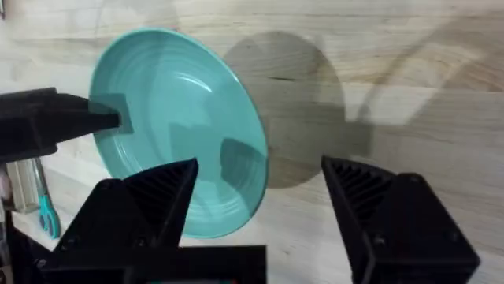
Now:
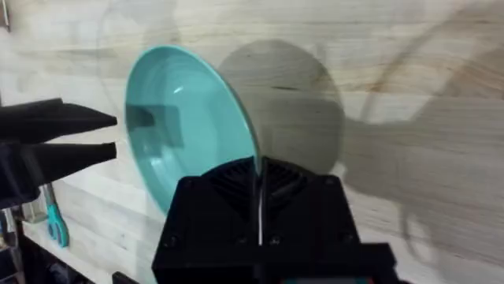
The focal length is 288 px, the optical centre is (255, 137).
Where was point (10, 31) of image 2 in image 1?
[5, 18]
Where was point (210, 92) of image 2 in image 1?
[213, 76]
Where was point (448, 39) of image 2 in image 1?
[440, 33]
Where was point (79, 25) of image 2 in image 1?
[77, 14]
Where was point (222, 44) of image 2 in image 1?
[222, 35]
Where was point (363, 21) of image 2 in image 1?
[360, 15]
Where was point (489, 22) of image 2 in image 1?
[479, 18]
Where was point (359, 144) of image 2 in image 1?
[353, 134]
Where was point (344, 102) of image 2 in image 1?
[340, 93]
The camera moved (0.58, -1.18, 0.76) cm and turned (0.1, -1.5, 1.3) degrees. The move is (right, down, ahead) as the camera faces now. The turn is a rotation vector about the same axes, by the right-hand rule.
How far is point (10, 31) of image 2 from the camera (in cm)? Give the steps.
Same point in image 1: (5, 18)
Lens distortion: small
Corrected for the turn = (5, 18) rotated by (-0.1, 1.5, -1.3) degrees = (16, 27)
Parallax in x = 16 - 10 = 6 px, too small to triangulate
Depth ≈ 64.0 cm
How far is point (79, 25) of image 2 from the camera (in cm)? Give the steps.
Same point in image 1: (77, 14)
Lens distortion: small
Corrected for the turn = (77, 14) rotated by (-0.1, 1.5, -1.3) degrees = (85, 20)
Parallax in x = 85 - 79 = 6 px, too small to triangulate
Depth ≈ 49.6 cm
